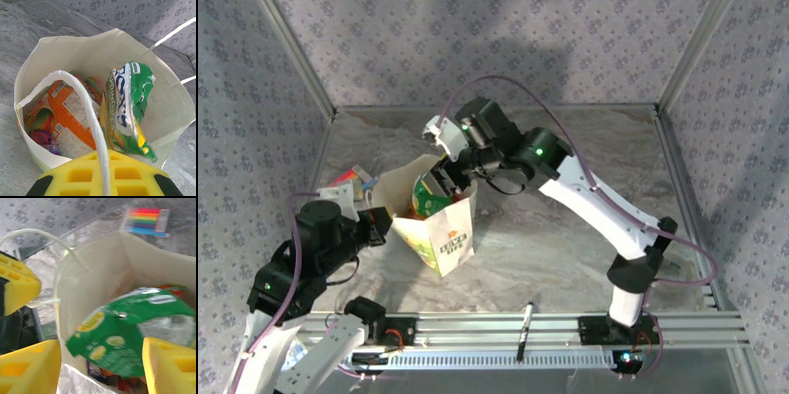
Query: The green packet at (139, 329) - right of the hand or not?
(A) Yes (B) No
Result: A
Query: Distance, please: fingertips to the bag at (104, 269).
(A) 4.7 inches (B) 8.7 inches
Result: B
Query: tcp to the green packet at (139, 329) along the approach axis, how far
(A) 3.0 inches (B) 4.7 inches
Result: A
